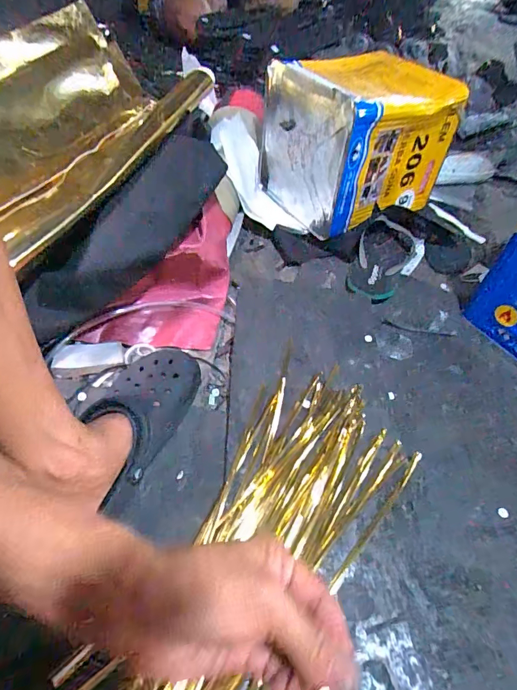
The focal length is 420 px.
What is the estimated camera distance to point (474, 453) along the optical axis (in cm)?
56.2

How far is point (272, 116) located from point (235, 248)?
25.0 cm

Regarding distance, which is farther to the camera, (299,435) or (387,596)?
(299,435)

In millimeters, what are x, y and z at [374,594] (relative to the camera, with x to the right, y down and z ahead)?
(128, 276, 461)

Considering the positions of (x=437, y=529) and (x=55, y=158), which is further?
(x=55, y=158)

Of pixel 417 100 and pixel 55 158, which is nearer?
pixel 417 100

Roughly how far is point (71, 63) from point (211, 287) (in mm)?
576

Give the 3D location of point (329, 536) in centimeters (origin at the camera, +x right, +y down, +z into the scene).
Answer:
(8.4, 22.5, 48.8)

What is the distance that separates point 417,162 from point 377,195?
0.290 feet

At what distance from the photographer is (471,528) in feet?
1.685

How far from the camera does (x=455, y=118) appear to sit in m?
0.720

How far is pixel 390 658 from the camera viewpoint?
0.425 meters

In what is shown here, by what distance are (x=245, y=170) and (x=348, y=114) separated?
0.875 ft

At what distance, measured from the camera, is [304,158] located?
75.0 centimetres

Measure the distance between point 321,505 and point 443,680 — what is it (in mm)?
199

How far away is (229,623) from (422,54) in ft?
4.891

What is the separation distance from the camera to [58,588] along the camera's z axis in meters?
0.216

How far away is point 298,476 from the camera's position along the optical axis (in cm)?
52.5

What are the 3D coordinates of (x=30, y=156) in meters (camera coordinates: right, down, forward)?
(-0.404, -0.333, 0.736)

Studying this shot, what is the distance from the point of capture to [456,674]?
1.384 feet

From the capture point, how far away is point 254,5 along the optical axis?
1.656 m

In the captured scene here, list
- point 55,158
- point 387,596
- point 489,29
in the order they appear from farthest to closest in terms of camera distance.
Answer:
point 489,29
point 55,158
point 387,596

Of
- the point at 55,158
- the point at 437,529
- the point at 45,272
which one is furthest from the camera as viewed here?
the point at 55,158
